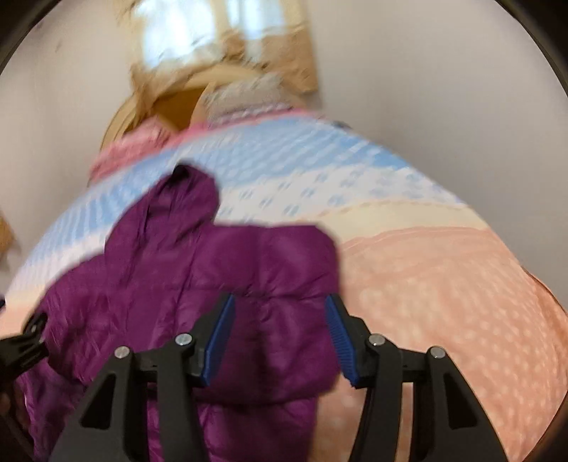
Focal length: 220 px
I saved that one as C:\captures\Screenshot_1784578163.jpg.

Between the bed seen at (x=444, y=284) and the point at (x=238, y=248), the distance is 23 cm.
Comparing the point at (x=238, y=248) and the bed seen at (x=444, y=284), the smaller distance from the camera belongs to the bed seen at (x=444, y=284).
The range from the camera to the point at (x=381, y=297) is 18 cm.
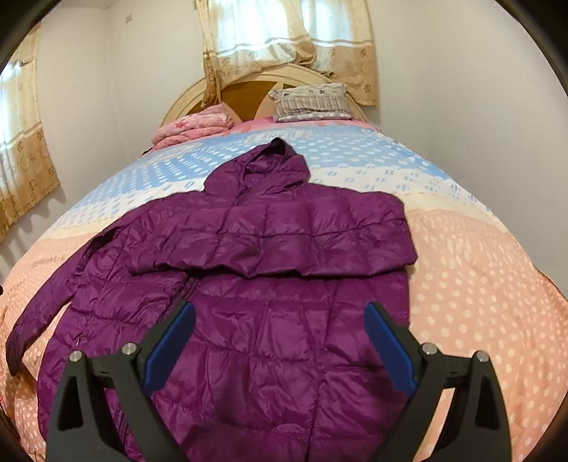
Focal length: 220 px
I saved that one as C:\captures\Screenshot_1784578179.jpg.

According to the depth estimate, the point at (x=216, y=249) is 25 cm from the camera.
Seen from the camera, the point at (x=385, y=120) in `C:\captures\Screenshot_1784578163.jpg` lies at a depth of 135 cm.
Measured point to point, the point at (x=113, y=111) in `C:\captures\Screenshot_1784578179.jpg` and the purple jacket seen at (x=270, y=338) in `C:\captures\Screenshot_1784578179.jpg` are 255 cm apart.
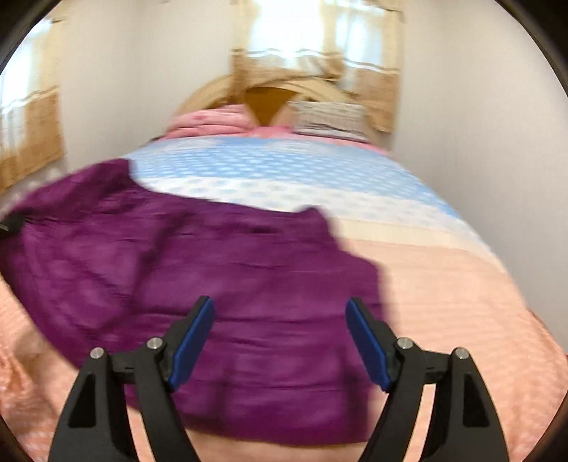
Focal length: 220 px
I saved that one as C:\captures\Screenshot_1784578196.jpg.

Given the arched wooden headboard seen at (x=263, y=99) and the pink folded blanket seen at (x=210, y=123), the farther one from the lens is the arched wooden headboard.
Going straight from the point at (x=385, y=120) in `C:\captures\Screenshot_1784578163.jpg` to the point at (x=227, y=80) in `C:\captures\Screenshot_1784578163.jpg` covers 121 cm.
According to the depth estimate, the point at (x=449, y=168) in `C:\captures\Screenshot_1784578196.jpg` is 131 cm from the camera.
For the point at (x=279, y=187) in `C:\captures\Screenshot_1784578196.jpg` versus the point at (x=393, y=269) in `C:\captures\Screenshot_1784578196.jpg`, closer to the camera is the point at (x=393, y=269) in `C:\captures\Screenshot_1784578196.jpg`.
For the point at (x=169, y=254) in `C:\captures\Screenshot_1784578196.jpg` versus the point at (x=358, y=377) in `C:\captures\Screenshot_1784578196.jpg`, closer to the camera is the point at (x=358, y=377) in `C:\captures\Screenshot_1784578196.jpg`.
